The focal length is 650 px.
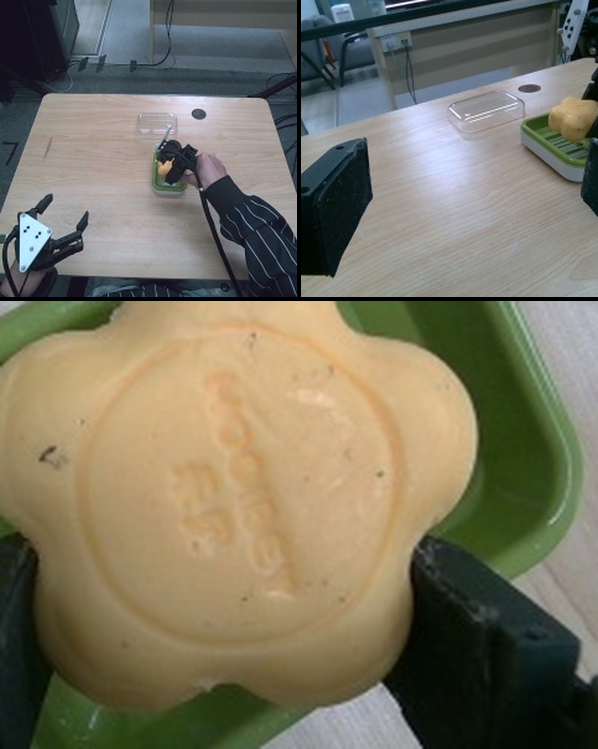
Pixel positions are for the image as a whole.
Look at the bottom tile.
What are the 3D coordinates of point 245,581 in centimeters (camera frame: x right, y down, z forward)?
(-0.5, 0.6, 6.4)

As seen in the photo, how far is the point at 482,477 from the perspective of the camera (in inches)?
5.89

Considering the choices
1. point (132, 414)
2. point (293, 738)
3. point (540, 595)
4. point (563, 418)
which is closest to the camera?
point (132, 414)

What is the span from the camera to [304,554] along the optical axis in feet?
0.213

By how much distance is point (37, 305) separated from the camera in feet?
0.346

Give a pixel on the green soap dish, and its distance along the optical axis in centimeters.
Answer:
(515, 486), 14.3 centimeters

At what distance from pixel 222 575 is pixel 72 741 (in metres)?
0.081

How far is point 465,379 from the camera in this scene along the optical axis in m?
0.142

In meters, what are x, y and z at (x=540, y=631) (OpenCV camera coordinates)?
(0.024, 0.011, 0.072)

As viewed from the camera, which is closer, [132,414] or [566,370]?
[132,414]

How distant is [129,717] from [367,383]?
9.6cm

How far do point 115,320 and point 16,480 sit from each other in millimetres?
20

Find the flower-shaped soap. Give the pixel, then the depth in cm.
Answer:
(224, 462), 6.3 cm

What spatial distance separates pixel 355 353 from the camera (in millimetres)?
68

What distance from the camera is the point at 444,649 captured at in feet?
0.256

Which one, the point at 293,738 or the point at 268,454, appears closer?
the point at 268,454

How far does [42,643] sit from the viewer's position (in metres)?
0.073

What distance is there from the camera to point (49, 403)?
6.1 centimetres
